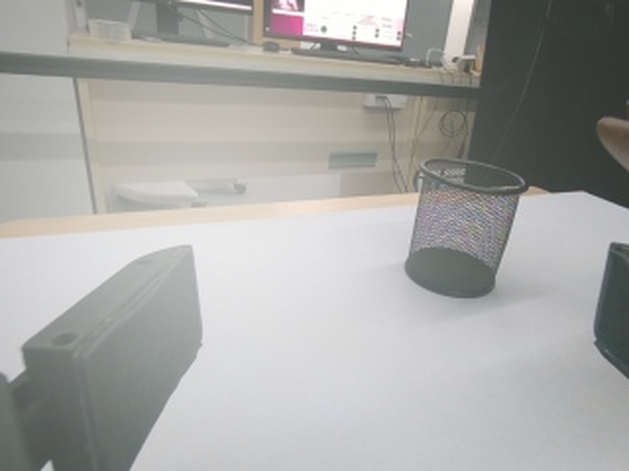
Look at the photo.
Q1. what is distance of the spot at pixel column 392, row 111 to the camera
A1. 1.64 m

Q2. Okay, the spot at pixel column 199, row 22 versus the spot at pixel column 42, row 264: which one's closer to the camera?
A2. the spot at pixel column 42, row 264

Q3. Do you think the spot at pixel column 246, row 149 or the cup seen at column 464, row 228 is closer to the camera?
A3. the cup seen at column 464, row 228

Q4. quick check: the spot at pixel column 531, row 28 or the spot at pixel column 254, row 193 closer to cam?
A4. the spot at pixel column 531, row 28

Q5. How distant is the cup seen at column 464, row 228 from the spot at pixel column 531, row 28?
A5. 1.35 m

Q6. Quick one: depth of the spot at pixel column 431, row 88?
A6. 1.29 m

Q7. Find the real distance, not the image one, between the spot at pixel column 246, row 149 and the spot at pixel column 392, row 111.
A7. 0.58 m

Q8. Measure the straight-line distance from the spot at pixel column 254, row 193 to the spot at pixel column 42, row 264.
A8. 1.96 m

